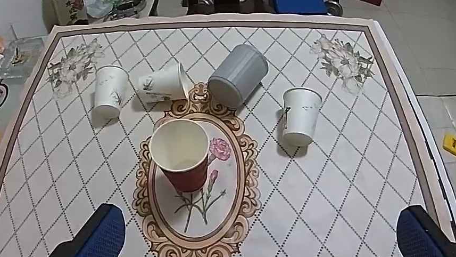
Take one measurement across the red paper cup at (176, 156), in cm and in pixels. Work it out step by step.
Physical span ≈ 8.3 cm
Opposite edges: (152, 157), (208, 156)
Span in pixels = √((208 − 152)² + (157 − 156)²) = 56 px
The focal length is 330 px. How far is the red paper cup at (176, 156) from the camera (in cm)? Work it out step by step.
Depth = focal length × physical span / span in pixels = 330 × 8.3 / 56 = 48.9 cm
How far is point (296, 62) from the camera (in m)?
0.744
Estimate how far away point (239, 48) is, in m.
0.639
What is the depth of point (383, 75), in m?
0.738
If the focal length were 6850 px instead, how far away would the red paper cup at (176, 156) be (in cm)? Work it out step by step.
Depth = focal length × physical span / span in pixels = 6850 × 8.3 / 56 = 1015.3 cm
